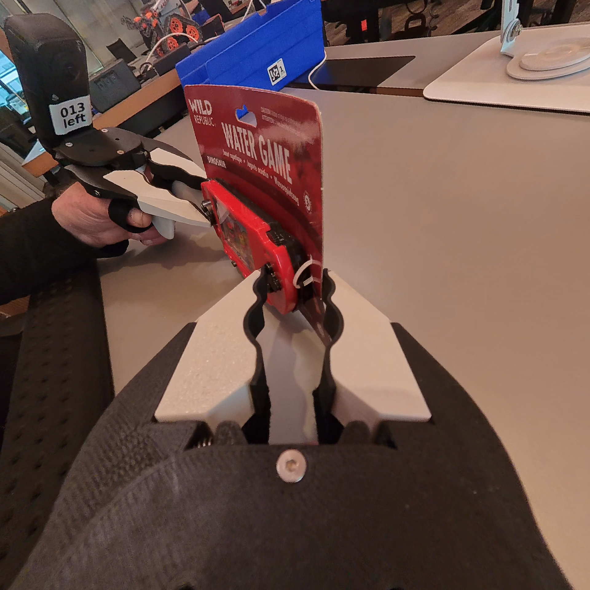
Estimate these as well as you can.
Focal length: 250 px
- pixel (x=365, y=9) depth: 165.8 cm
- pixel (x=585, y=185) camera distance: 18.8 cm
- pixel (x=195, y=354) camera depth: 7.9 cm
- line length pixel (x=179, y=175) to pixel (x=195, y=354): 25.1 cm
